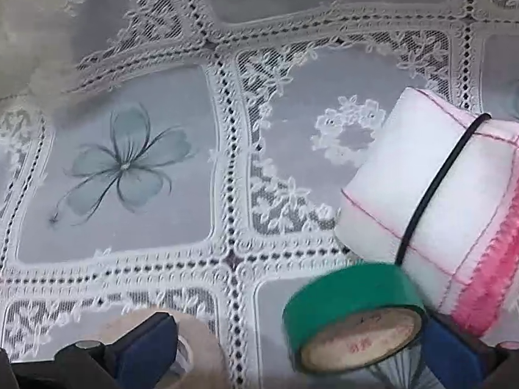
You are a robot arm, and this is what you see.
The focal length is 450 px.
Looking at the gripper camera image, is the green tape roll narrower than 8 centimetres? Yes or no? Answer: Yes
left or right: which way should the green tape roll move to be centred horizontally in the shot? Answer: Left
